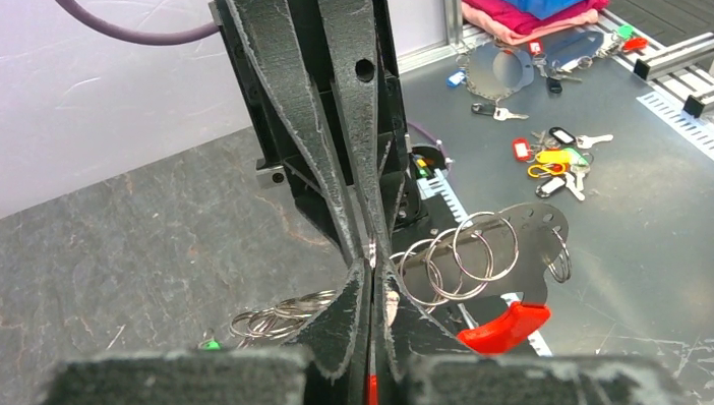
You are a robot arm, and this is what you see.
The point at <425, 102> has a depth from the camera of 78.8cm.
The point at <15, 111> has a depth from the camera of 76.9cm.
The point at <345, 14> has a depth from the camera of 16.7cm.
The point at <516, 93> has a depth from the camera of 74.7cm.
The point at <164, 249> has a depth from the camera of 69.9cm.
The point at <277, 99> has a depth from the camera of 16.8cm.
